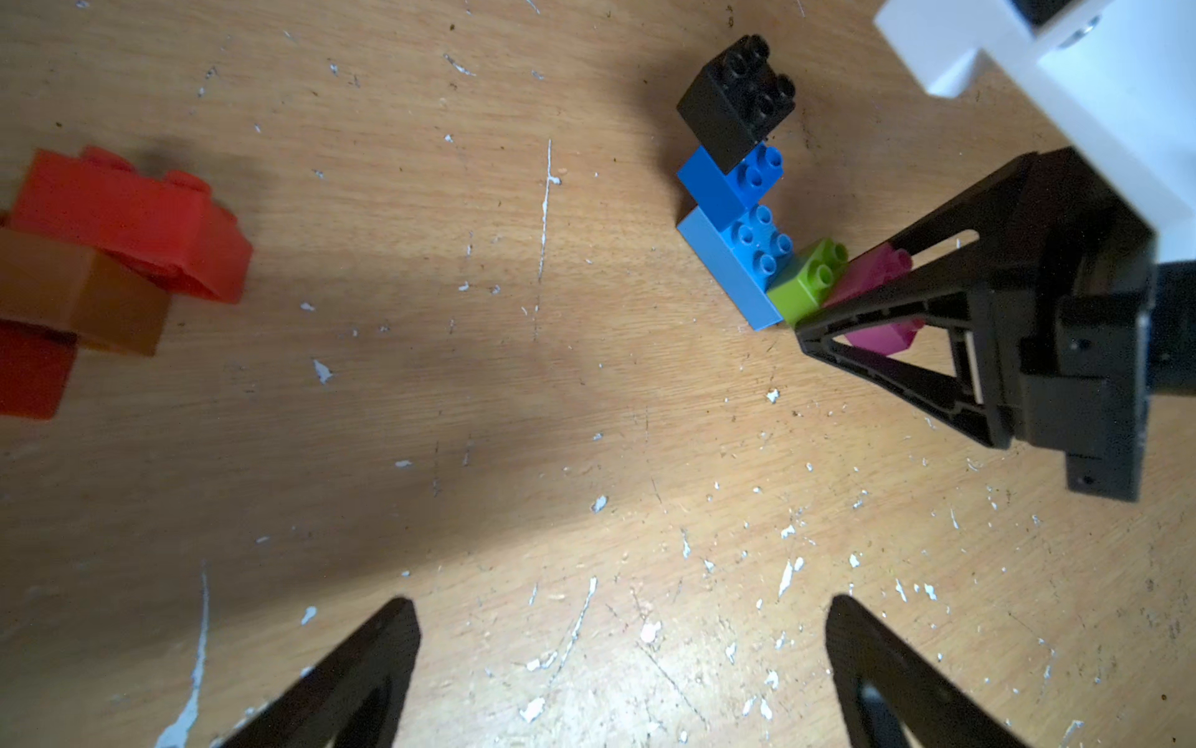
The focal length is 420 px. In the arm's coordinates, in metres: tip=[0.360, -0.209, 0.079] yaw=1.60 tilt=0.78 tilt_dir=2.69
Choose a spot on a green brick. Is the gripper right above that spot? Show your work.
Green brick: at (803, 284)
Where the gripper would land: (535, 559)
Offset right in the picture: about 0.101 m
Offset up in the picture: about 0.102 m
Picture right, in the arm's axes = (cos(yaw), sin(yaw)) = (cos(1.60), sin(1.60)) = (-0.029, 1.000)
Picture up, in the arm's axes = (-sin(yaw), cos(yaw)) = (-1.000, -0.029)
Move = offset right * picture right + offset up * picture up = 0.101 * (-0.029, 1.000) + 0.102 * (-1.000, -0.029) = (-0.105, 0.098) m
Goal = tip + move = (0.360, -0.209) + (-0.105, 0.098) = (0.255, -0.111) m
Length of the move = sqrt((-0.105)^2 + 0.098^2) = 0.144 m
Lined up (within 0.02 m)? 0.144 >= 0.02, so no
